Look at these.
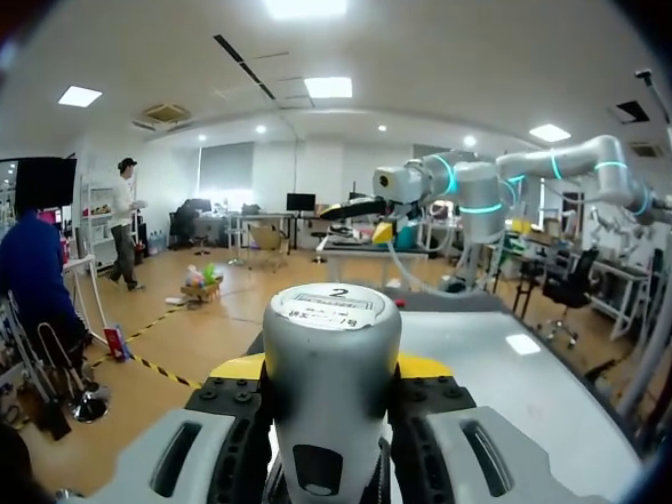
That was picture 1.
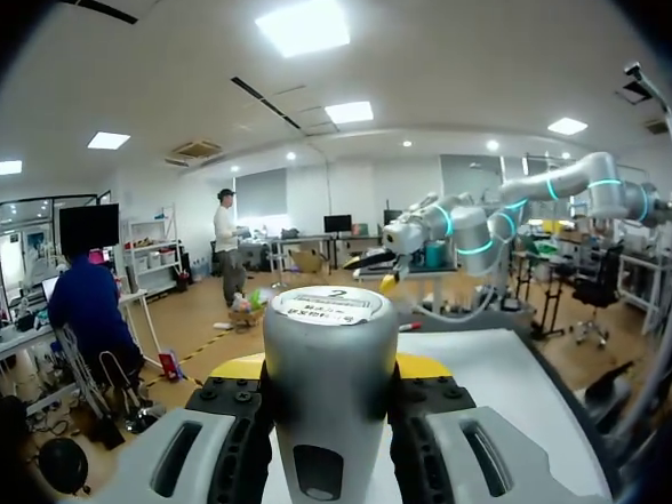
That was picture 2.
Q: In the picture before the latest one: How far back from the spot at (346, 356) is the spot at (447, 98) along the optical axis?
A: roughly 2.57 m
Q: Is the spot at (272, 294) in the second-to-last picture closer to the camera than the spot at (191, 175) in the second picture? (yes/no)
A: yes
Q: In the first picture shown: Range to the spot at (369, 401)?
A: roughly 0.07 m
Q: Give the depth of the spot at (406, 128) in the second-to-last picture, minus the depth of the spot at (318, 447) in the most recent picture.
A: 3.87 m
